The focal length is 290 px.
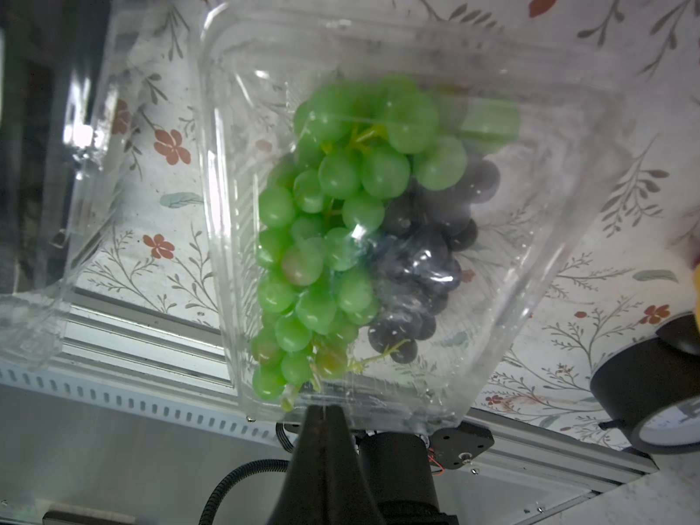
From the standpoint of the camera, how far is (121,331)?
0.213m

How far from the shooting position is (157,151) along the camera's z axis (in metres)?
0.143

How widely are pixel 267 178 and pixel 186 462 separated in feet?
1.125

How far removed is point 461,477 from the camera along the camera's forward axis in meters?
0.359

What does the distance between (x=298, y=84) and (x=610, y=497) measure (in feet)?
1.749

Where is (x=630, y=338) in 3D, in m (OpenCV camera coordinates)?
(0.205, 0.052, 0.237)

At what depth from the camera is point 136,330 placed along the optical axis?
210 millimetres

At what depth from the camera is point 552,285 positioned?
0.207 m

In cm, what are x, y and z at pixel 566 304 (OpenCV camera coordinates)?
(14.8, 2.7, 21.7)

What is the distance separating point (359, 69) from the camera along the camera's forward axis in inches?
4.99

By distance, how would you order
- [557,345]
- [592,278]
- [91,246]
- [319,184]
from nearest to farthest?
[319,184] < [91,246] < [592,278] < [557,345]

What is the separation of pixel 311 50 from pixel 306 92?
15 millimetres

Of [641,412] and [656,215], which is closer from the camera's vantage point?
[656,215]

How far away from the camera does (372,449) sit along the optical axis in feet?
0.881

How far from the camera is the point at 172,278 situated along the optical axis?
188mm

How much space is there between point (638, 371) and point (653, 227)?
0.106 m

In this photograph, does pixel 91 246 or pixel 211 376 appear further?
pixel 211 376

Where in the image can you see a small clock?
[681,409]
